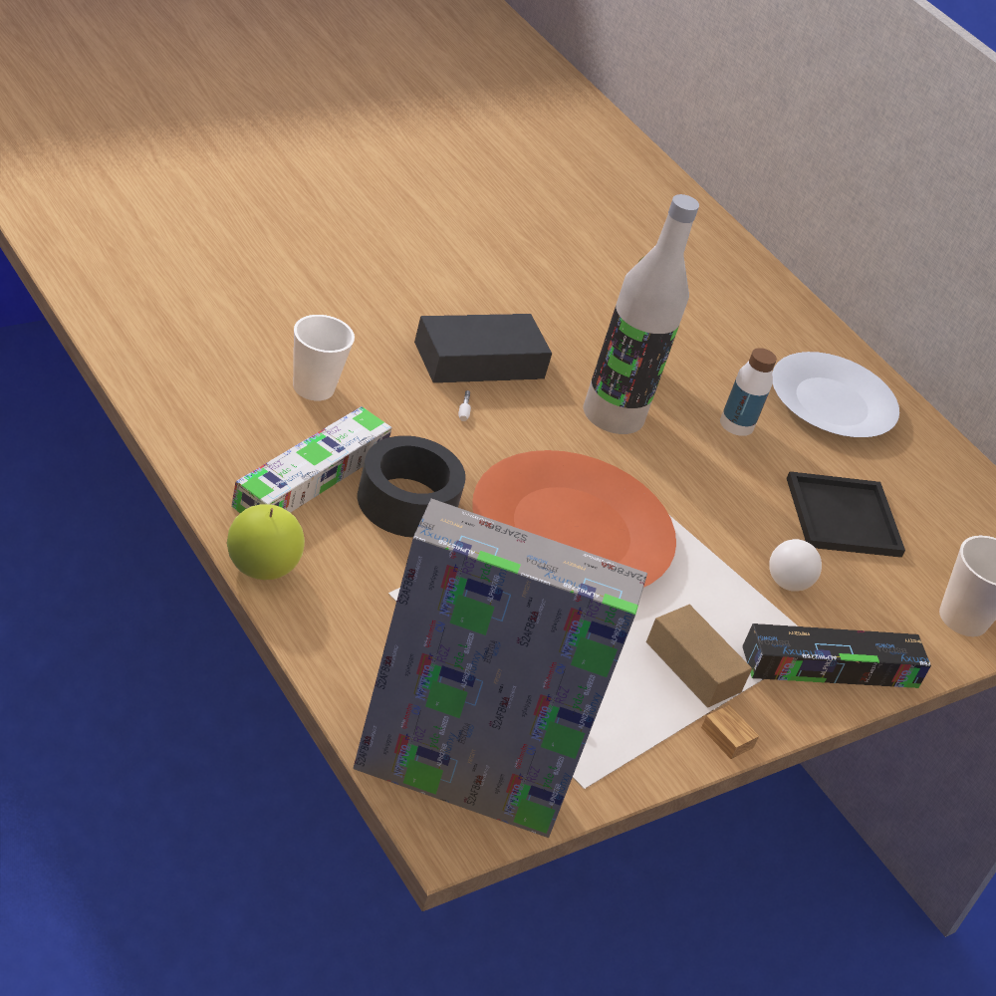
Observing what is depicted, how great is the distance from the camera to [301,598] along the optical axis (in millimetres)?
1785

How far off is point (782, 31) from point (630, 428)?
64.2 cm

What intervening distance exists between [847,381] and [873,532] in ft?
0.928

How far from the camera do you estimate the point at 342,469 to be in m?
1.914

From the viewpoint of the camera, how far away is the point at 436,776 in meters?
1.614

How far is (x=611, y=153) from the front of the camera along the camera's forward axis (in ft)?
8.478

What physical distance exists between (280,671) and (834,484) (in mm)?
747

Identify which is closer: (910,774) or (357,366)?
(357,366)

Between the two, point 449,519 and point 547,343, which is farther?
point 547,343

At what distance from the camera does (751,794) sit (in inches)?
102.36

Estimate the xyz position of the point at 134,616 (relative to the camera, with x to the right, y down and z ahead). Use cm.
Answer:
(-52.9, 17.2, 259.2)

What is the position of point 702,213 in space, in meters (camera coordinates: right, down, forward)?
(0.290, -0.402, 2.516)

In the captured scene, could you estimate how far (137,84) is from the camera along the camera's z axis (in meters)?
2.439

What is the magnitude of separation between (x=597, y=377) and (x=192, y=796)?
0.810 m

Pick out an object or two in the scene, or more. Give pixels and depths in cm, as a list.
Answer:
- box (836,655): 183.8 cm

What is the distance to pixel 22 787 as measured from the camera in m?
2.327

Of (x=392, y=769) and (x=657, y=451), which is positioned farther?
(x=657, y=451)

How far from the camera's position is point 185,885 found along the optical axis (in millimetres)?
2271
